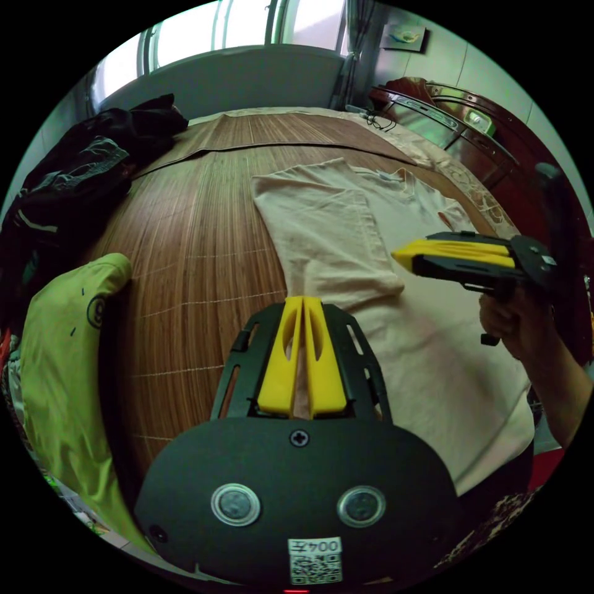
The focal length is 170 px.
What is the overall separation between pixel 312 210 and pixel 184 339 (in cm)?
43.7

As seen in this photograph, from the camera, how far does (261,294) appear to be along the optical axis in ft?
1.11

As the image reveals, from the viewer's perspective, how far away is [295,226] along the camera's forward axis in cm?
40.0

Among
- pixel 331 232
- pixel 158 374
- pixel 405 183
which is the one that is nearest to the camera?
pixel 158 374

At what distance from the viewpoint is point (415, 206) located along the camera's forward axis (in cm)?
53.2

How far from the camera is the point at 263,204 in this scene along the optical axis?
0.43 metres

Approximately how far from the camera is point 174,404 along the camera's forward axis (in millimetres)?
232

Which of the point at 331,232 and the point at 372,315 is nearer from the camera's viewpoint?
the point at 372,315

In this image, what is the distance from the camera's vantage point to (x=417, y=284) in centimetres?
38.3

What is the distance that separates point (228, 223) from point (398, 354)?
1.662 feet

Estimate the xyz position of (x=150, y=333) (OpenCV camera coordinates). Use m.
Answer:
(-0.307, 0.063, 0.280)

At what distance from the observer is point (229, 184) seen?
48.1cm

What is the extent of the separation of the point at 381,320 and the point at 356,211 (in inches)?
13.05

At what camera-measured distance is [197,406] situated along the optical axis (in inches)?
9.32

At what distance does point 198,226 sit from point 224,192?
0.550ft

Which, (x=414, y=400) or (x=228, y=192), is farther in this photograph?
(x=228, y=192)

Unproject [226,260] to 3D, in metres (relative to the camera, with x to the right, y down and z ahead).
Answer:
(-0.161, -0.093, 0.363)

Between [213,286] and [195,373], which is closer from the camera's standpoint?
[195,373]

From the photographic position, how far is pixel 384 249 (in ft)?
1.36

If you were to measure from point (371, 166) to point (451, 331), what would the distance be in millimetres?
804

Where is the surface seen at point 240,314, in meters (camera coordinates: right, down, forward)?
(-0.110, 0.021, 0.320)

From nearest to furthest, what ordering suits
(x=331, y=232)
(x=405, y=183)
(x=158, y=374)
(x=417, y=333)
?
(x=158, y=374), (x=417, y=333), (x=331, y=232), (x=405, y=183)

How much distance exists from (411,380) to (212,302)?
42.9 centimetres
